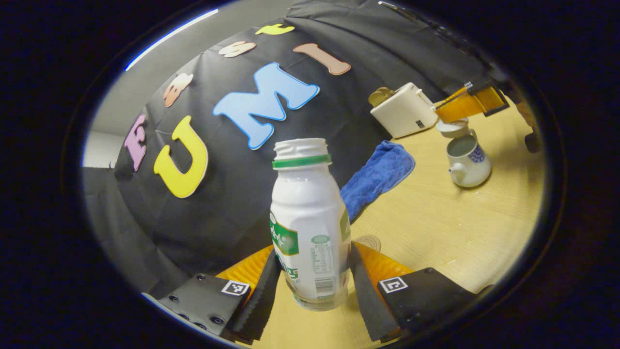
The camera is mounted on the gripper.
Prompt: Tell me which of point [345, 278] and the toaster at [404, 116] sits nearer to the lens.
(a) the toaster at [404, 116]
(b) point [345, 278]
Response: (b) point [345, 278]

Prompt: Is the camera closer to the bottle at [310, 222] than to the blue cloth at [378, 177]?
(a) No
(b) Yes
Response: (b) Yes

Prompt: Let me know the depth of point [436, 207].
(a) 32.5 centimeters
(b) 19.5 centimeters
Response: (b) 19.5 centimeters

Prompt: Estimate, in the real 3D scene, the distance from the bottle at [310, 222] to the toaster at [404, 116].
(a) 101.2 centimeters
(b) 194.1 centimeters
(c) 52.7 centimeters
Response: (c) 52.7 centimeters

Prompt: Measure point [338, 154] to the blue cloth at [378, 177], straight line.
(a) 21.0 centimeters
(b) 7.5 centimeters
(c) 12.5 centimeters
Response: (a) 21.0 centimeters

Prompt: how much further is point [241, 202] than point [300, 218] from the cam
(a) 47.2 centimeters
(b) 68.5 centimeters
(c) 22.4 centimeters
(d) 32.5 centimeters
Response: (a) 47.2 centimeters

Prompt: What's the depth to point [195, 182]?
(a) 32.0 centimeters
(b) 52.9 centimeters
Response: (b) 52.9 centimeters

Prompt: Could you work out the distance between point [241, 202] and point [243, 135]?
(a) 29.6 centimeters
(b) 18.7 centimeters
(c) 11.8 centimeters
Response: (a) 29.6 centimeters

